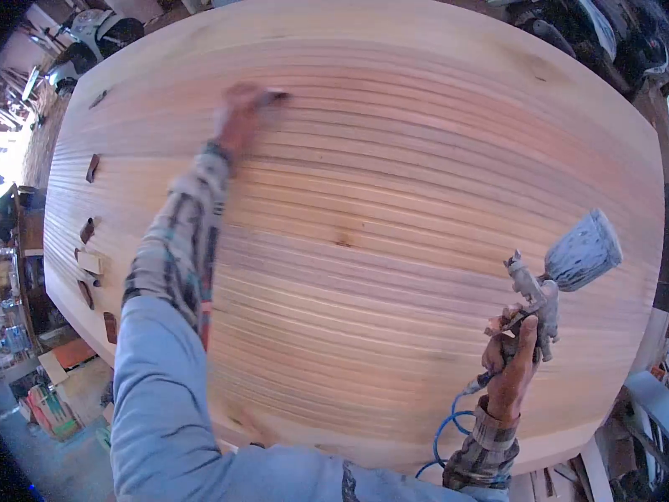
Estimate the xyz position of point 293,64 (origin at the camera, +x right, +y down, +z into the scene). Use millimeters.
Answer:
(-73, -313, 347)

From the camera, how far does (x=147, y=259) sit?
0.785 ft

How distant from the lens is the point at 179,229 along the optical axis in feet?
0.888

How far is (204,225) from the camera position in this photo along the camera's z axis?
1.015 ft

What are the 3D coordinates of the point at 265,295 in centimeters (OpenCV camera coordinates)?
(-11.3, 7.4, 40.8)

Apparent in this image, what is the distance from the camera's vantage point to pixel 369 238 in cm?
37.7

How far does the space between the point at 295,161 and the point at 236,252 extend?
0.587 ft

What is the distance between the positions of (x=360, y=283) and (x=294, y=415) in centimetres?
31.2

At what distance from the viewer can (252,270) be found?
41.0cm

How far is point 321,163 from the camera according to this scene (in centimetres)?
37.3

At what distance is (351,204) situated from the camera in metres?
0.376

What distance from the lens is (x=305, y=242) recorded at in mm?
392

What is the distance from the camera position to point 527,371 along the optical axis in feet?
0.721

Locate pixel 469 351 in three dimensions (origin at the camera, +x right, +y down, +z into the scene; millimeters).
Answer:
(223, 169, 362)
